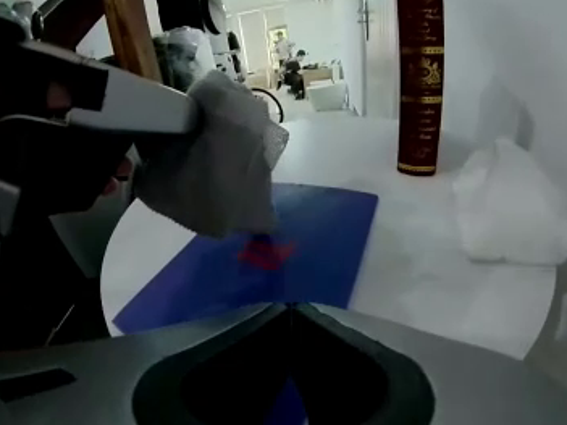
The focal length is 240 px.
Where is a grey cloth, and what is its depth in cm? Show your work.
Pixel: (209, 181)
Edges: (190, 228), (264, 103)
Span in the image = √((264 - 190)² + (228 - 103)²) = 145 px
Actual span ≈ 9.4 cm
Depth = focal length × actual span / span in the image = 240 × 9.4 / 145 = 15.6 cm
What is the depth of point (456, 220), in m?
0.197
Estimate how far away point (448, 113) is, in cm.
54.5
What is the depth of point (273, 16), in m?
3.898
